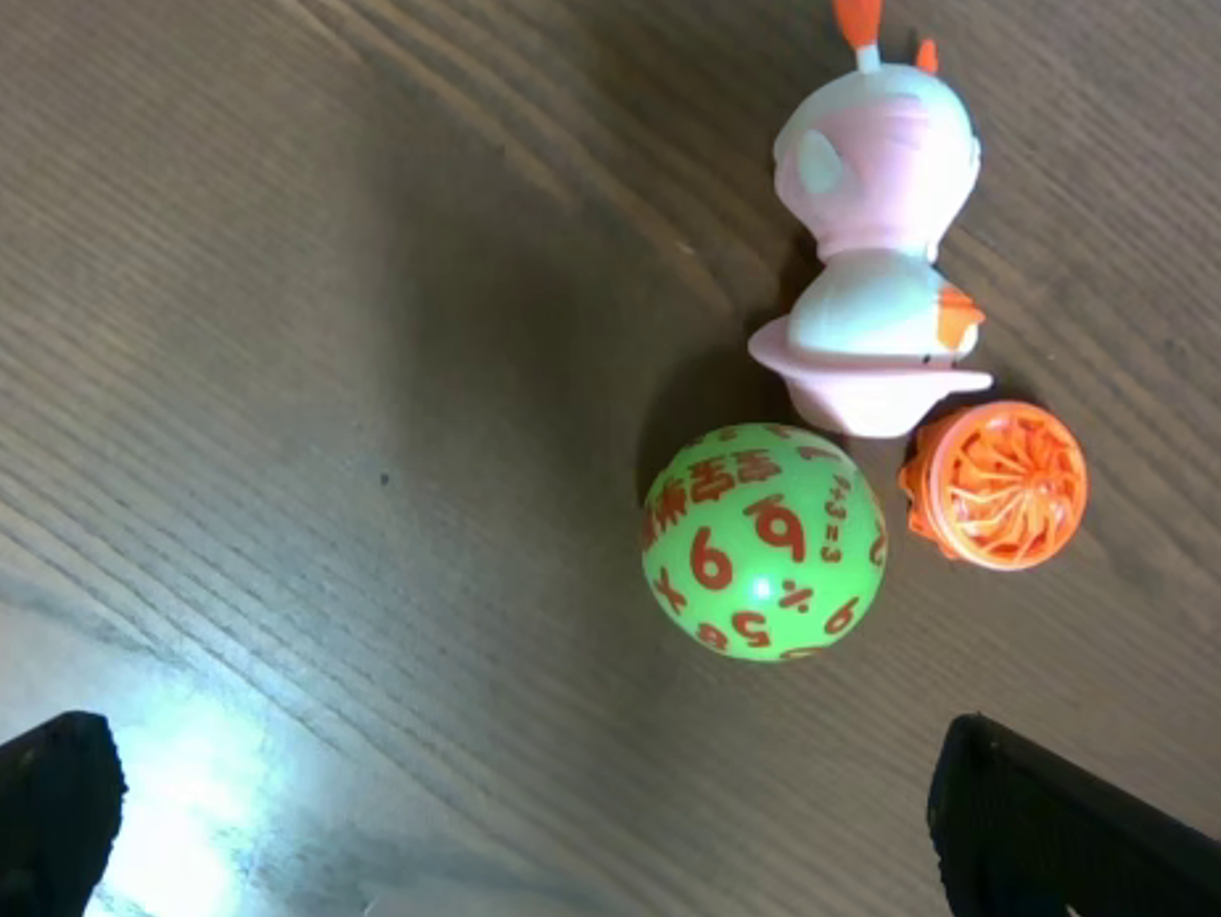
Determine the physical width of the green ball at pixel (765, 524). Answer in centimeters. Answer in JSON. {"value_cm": 6}
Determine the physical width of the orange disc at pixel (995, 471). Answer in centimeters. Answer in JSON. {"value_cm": 5}
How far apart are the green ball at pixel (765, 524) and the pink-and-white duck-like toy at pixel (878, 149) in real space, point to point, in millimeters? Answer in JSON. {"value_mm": 111}
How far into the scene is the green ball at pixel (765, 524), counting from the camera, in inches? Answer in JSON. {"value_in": 8}
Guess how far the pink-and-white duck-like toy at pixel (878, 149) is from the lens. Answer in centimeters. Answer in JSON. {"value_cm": 23}
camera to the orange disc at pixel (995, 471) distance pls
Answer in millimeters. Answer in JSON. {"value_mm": 261}
